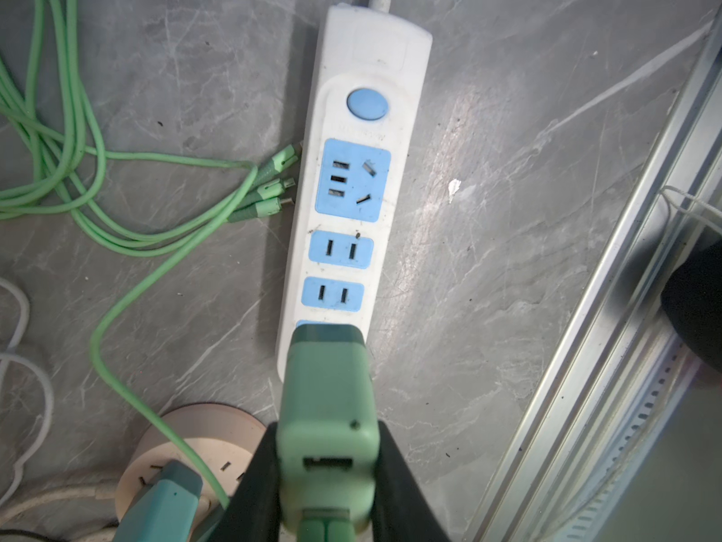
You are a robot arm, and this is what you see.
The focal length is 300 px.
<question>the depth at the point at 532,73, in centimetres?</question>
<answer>Roughly 18.7 cm</answer>
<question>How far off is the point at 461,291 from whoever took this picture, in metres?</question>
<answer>Roughly 0.218 m</answer>
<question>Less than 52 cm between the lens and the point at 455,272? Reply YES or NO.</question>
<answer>YES</answer>
